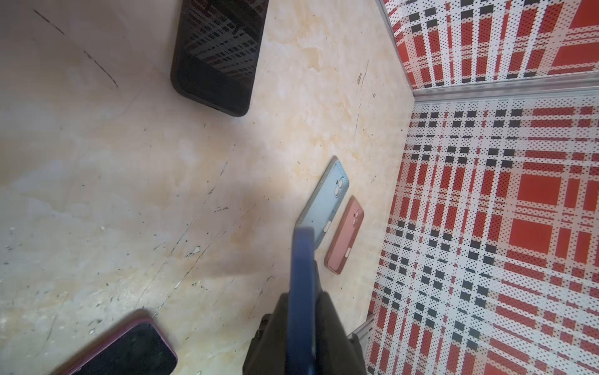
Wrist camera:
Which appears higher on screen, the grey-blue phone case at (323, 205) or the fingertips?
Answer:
The grey-blue phone case at (323, 205) is higher in the 2D image.
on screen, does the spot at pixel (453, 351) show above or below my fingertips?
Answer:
In the camera image, the spot at pixel (453, 351) is below the fingertips.
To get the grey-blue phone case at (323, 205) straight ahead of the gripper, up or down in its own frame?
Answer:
To aim directly at the grey-blue phone case at (323, 205), the end effector must shift, in its own frame, down.
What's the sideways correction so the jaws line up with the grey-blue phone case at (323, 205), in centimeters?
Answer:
For the grey-blue phone case at (323, 205): 3.9 cm right.
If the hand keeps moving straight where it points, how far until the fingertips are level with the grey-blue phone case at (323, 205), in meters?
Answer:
About 0.260 m.
